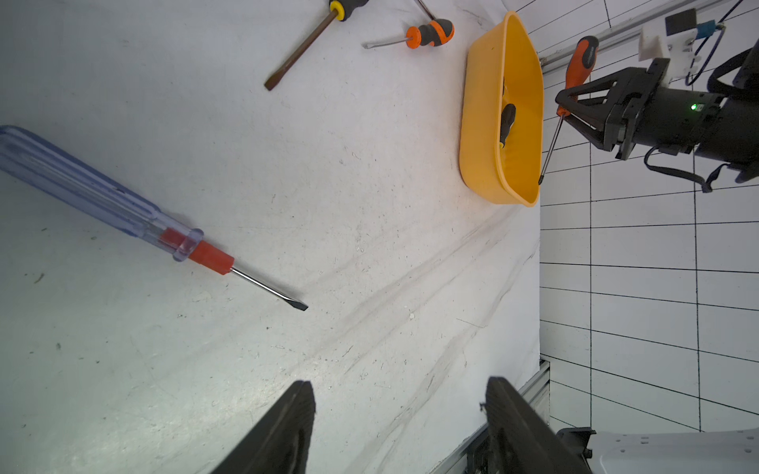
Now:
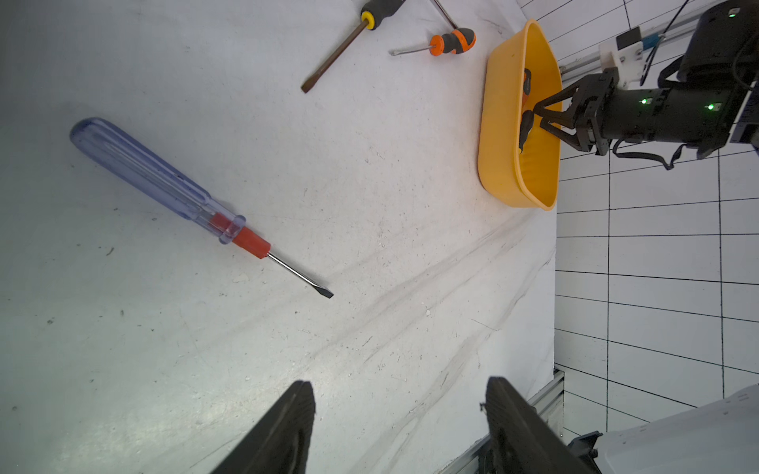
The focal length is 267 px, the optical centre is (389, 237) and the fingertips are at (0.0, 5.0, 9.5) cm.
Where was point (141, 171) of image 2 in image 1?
[71, 185]
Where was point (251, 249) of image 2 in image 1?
[211, 265]
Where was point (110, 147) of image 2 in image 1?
[29, 159]
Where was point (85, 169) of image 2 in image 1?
[1, 186]
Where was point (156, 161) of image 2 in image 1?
[89, 173]
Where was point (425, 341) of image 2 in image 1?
[409, 345]
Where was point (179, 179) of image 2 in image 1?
[120, 193]
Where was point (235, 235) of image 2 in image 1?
[191, 251]
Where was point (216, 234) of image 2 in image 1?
[168, 251]
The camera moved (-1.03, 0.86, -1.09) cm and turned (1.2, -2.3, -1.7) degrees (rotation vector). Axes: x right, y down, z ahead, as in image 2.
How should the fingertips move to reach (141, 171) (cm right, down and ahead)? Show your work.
Match in image 1: (71, 185)
Lens distortion: small
Corrected for the turn = (71, 185) rotated by (-1.2, 2.3, 1.7) degrees = (98, 184)
Disparity in x = 98 − 141 = -43 px
Pixels from centre = 98 − 389 = -291 px
Depth = (focal length × move right − pixels from centre × move ahead) / disparity = (267 × (-1.03) − (-291) × (-1.09)) / (-43) = (-275.01 − 317.19) / (-43) = -592.2 / (-43) = 13.8 cm
Right of the camera ≈ -12.9 cm
Down from the camera ≈ -3.2 cm
Offset = (right, down, depth) − fingertips = (-12.9, -3.2, 13.8) − (0.0, 5.0, 9.5) = (-12.9, -8.2, 4.3) cm
Between the fingers? no
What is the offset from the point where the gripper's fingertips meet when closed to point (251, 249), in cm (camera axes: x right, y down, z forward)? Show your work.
Match in image 1: (211, 265)
Lens distortion: small
Corrected for the turn = (211, 265) rotated by (-1.2, 2.3, 1.7) degrees = (225, 265)
Disparity in x = 225 − 251 = -26 px
Pixels from centre = 225 − 389 = -164 px
Depth = (focal length × move right − pixels from centre × move ahead) / disparity = (267 × (-1.03) − (-164) × (-1.09)) / (-26) = (-275.01 − 178.76) / (-26) = -453.77 / (-26) = 17.5 cm
Right of the camera = (x − centre x) × depth / focal length = (251 − 389) × 17.5 / 267 = -9.0 cm
Down from the camera = (y − centre y) × depth / focal length = (249 − 237) × 17.5 / 267 = 0.8 cm
Offset = (right, down, depth) − fingertips = (-9.0, 0.8, 17.5) − (0.0, 5.0, 9.5) = (-9.0, -4.2, 8.0) cm
Between the fingers? no
